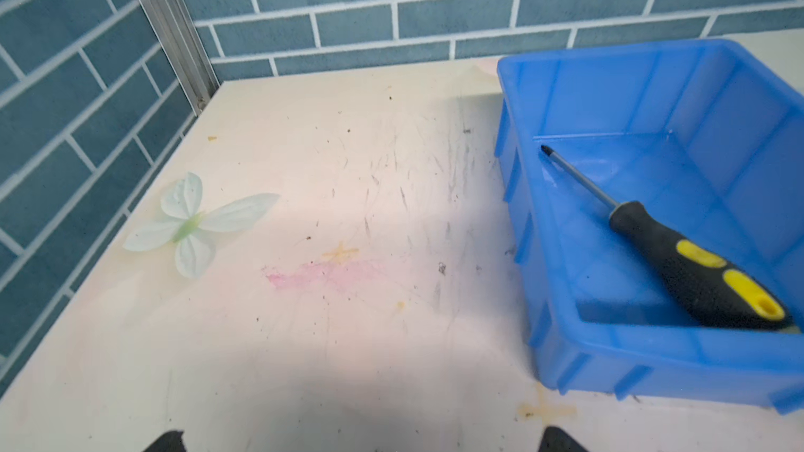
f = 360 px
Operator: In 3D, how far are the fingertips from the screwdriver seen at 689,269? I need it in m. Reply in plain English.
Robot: Right now, the screwdriver seen at 689,269 is 0.173 m from the gripper tips.
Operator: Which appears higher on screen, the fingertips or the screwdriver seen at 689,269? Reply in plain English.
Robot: In the image, the screwdriver seen at 689,269 appears higher than the fingertips.
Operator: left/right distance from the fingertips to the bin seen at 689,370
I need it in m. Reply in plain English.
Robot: The lateral shift required before the jaws line up with the bin seen at 689,370 is 0.105 m to the right.
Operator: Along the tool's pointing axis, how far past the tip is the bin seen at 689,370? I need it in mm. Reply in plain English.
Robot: To be level with the bin seen at 689,370, the gripper must still advance 20 mm.
